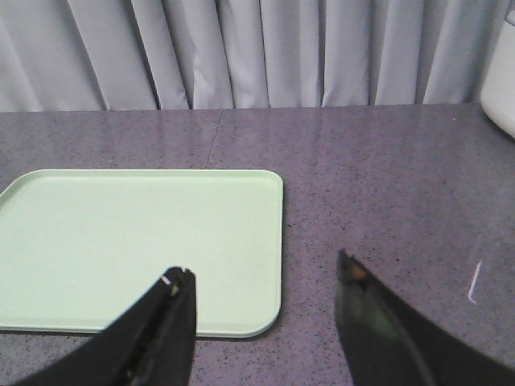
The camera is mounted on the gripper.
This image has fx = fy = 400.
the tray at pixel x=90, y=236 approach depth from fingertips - 12.4 in.
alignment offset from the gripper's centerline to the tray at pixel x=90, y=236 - 7.8 in left and 6.0 in down.
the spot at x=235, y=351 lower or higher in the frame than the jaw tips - Lower.
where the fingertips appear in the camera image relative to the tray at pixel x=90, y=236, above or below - Below.
